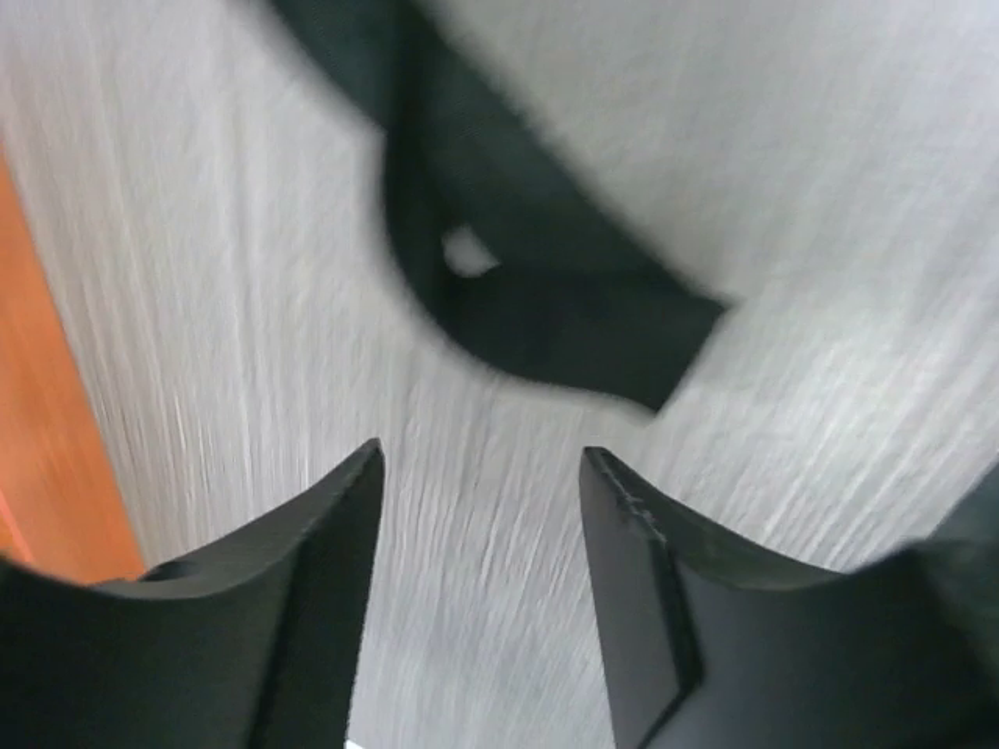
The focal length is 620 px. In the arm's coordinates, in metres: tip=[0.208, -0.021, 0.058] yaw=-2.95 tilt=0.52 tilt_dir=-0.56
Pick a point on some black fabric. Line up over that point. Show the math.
Black fabric: at (578, 311)
Going straight down, the gripper lands at: (543, 371)
Error right in the image ~ 0.009 m
Error up in the image ~ 0.023 m
Image right, in the arm's axes = (cos(yaw), sin(yaw)) = (cos(-2.95), sin(-2.95)) = (-0.982, -0.190)
Image up, in the arm's axes = (-sin(yaw), cos(yaw)) = (0.190, -0.982)
Move = error right * image right + error up * image up = 0.009 * (-0.982, -0.190) + 0.023 * (0.190, -0.982) = (-0.004, -0.024) m
Goal = tip + move = (0.208, -0.021) + (-0.004, -0.024) = (0.204, -0.045) m
Distance to move = sqrt((-0.004)**2 + (-0.024)**2) = 0.024 m
Lined up already (within 0.02 m)? 0.024 >= 0.02, so no
